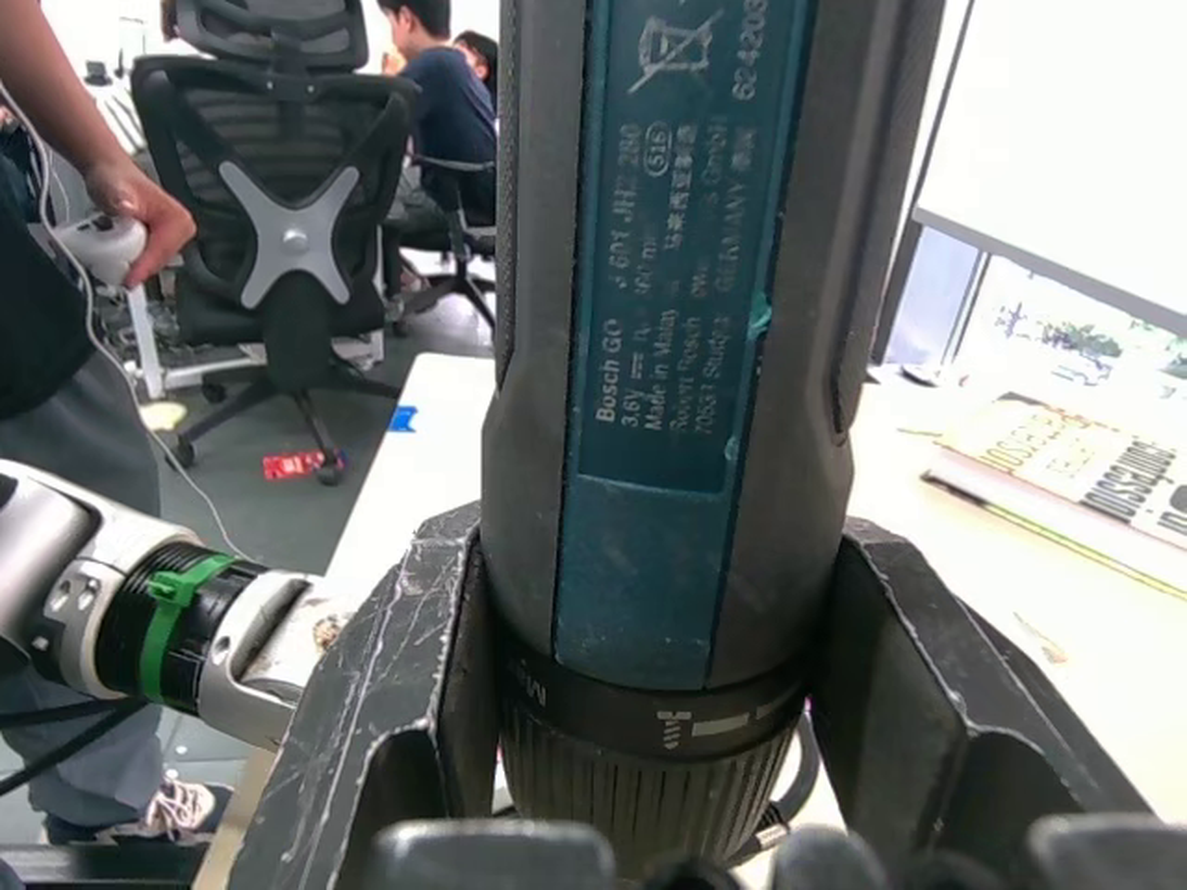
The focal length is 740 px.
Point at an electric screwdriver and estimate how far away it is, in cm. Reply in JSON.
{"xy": [707, 158], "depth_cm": 5.6}
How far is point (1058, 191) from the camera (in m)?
1.033
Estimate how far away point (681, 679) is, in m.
0.069
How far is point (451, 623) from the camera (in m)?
0.063
